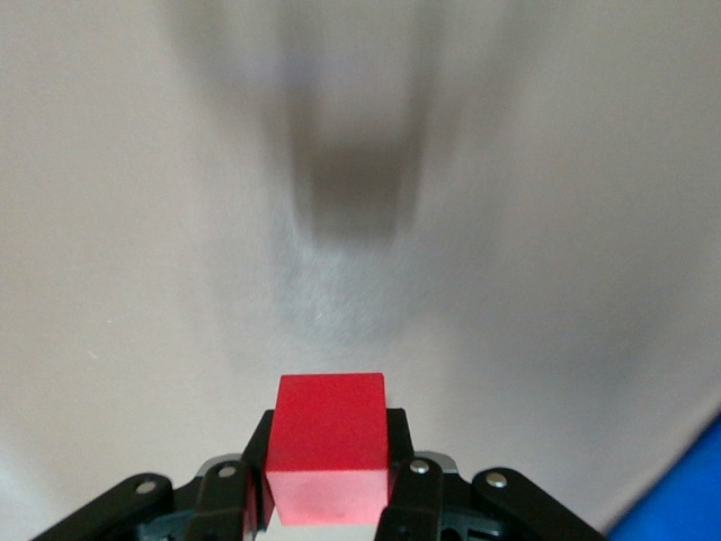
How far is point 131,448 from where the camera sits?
28.8 cm

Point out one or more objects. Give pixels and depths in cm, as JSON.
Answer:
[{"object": "bin", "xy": [687, 497], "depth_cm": 31.5}]

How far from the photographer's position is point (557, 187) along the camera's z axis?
7.45 inches

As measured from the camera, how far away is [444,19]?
0.494 ft

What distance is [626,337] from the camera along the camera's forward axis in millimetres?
244

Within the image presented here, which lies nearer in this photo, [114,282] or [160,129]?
[160,129]

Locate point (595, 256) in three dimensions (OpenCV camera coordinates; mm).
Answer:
(113, -8, 211)

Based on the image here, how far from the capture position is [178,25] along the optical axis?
0.489ft

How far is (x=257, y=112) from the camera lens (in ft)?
0.547

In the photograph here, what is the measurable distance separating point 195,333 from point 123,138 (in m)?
0.105

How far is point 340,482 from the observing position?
127 mm

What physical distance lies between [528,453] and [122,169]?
0.999 feet

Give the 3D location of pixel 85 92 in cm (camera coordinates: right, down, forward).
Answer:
(-10.4, -6.7, 16.1)

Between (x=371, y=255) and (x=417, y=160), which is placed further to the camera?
(x=371, y=255)

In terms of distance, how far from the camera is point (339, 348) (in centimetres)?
24.2

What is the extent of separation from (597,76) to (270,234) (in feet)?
0.481

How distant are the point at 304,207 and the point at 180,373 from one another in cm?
13.1

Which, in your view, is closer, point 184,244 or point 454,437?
point 184,244
